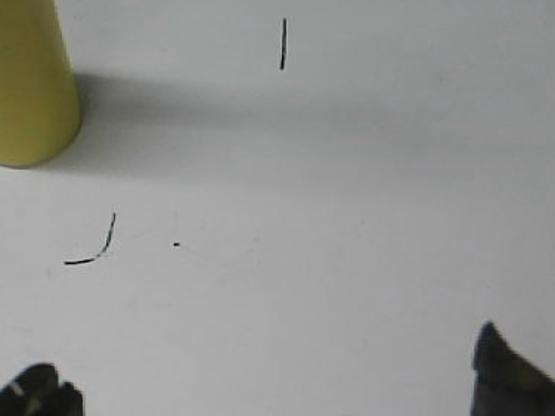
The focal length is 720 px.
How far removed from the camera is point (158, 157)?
15.64 inches

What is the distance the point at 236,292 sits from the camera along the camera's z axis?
0.37 meters

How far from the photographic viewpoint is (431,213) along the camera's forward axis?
0.40 m

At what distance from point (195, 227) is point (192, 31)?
0.426 feet

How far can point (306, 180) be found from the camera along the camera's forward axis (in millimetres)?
401

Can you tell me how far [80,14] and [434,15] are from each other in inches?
8.61

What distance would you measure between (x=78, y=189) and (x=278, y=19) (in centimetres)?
16.3

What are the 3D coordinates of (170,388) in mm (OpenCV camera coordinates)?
(-51, 86, 343)

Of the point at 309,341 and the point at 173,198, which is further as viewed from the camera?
the point at 173,198

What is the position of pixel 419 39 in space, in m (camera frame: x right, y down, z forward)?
(0.088, -0.104, 0.454)

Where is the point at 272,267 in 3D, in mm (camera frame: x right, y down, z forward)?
(-3, 31, 376)

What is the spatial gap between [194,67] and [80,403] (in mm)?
331

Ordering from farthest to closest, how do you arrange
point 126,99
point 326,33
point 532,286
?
point 326,33 > point 126,99 > point 532,286

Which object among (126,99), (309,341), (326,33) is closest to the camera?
(309,341)

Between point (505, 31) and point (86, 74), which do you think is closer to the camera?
point (86, 74)

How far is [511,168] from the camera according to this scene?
0.42m

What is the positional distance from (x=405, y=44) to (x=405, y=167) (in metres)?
0.09

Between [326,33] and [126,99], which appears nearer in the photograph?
[126,99]

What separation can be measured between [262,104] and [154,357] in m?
0.16

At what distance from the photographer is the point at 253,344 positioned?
1.170 feet

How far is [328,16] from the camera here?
1.488 feet

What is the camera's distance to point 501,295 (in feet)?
1.25

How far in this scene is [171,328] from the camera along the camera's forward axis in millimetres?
356
